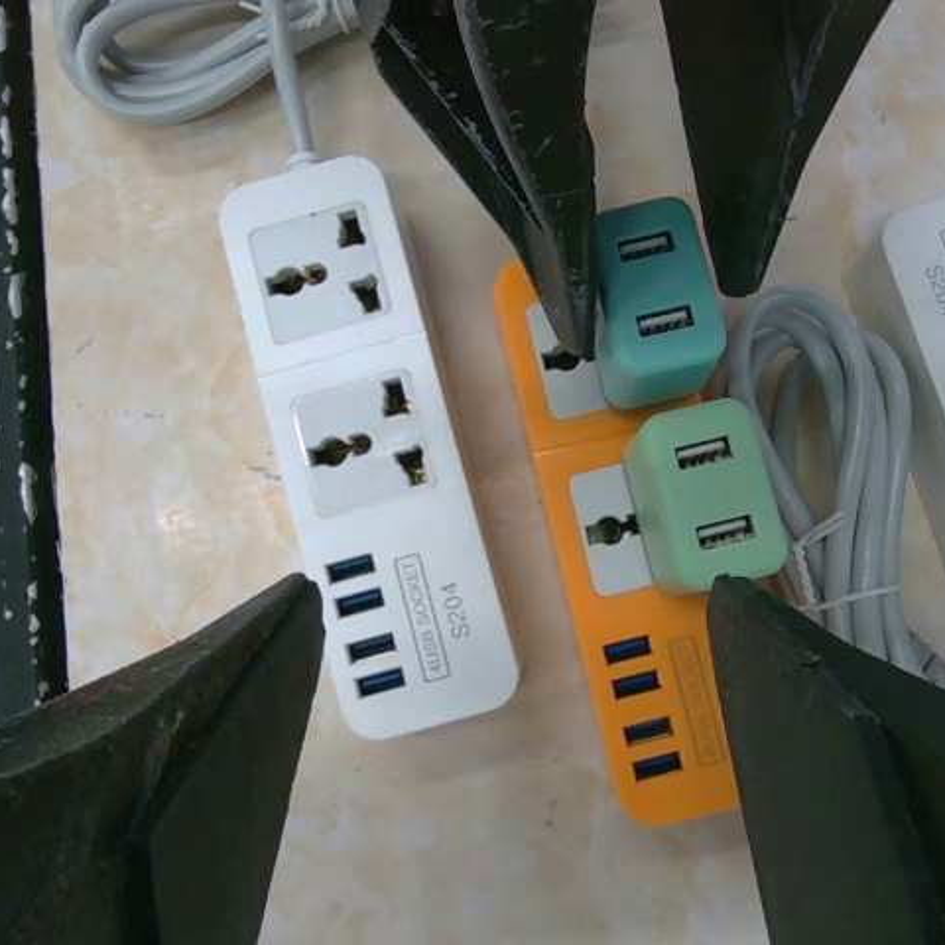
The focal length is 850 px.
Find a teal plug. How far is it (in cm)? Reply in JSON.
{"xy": [660, 345], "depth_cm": 18.8}
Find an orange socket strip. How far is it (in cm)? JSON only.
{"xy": [660, 723], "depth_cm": 22.5}
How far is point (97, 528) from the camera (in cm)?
26.1
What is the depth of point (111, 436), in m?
0.265
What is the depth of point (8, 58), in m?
0.281
